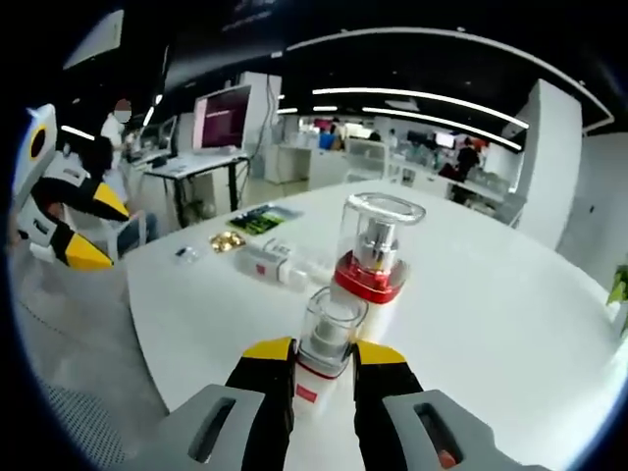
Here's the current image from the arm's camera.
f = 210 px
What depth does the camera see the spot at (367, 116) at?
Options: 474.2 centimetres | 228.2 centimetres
474.2 centimetres
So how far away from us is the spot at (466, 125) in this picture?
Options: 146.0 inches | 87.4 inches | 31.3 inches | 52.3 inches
146.0 inches
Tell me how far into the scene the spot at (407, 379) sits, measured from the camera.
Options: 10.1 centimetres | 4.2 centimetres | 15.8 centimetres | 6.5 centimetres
6.5 centimetres
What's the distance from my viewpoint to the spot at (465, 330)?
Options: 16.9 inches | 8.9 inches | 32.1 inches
8.9 inches
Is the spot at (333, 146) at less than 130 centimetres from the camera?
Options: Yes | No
No
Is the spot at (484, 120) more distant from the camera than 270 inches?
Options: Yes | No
No
